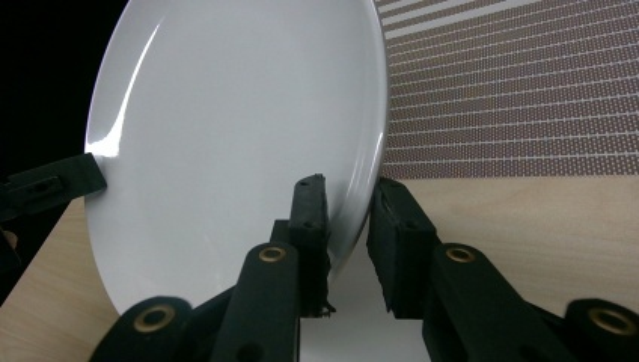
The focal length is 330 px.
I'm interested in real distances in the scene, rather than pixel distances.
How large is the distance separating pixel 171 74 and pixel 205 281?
119 millimetres

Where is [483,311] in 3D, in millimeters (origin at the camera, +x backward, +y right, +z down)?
(-54, 27, 22)

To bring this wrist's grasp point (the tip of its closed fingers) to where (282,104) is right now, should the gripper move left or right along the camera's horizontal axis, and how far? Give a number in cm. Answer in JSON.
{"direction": "left", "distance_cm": 2.4}

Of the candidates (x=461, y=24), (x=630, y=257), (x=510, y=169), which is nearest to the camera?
(x=630, y=257)

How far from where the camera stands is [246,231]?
0.142 meters

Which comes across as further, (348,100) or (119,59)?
(119,59)

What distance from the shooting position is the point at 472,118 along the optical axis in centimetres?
21.7

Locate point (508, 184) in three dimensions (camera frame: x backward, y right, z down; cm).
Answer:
(-18.4, 10.7, 0.2)

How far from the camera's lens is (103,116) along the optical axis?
20.3 cm

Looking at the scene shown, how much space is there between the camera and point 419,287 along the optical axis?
76 millimetres

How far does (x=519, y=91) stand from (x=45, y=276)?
503 millimetres

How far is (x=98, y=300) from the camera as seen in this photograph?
1.003 feet

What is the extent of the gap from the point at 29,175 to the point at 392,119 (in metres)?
0.231

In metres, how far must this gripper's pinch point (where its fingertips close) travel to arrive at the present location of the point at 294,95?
0.046

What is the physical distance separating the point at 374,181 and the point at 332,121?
30mm

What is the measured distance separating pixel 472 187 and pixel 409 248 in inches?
5.51

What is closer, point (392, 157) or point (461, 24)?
point (392, 157)

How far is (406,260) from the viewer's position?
7.4 cm

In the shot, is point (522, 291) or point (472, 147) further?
point (472, 147)

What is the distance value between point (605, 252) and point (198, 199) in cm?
19.6

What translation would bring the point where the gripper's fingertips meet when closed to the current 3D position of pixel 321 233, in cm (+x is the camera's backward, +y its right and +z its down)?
(4.0, -0.8, 0.5)

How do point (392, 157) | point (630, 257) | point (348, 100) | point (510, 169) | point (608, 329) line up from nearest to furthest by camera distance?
1. point (608, 329)
2. point (348, 100)
3. point (630, 257)
4. point (510, 169)
5. point (392, 157)

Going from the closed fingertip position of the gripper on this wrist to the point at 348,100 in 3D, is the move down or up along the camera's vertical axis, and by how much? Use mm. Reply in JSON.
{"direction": "up", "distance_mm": 31}

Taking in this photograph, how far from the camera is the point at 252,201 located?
14.4cm

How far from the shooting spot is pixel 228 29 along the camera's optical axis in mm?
168

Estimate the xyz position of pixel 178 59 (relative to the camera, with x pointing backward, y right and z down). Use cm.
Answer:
(-18.7, -8.0, -6.9)

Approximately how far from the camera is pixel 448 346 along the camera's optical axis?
6.4 cm
